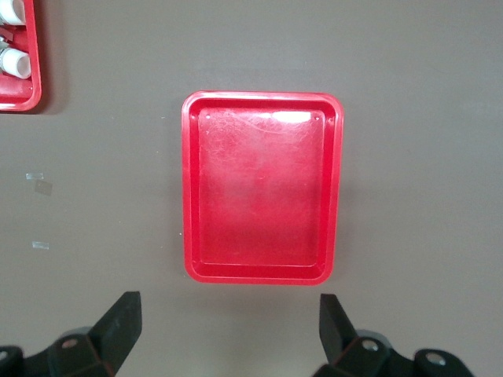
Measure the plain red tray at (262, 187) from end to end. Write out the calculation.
Physical size ≈ 32.8 cm
Edge pixels: (259, 283), (262, 92)
Apparent size = sqrt((262 - 259)^2 + (283 - 92)^2) = 191 px
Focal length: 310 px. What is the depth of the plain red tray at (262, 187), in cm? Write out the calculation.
Depth = focal length * physical size / apparent size = 310 * 32.8 / 191 = 53.2 cm
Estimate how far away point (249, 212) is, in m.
0.550
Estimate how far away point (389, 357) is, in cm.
10.0
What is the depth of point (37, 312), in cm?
59.5
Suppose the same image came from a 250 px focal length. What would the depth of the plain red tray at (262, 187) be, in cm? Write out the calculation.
Depth = focal length * physical size / apparent size = 250 * 32.8 / 191 = 42.9 cm
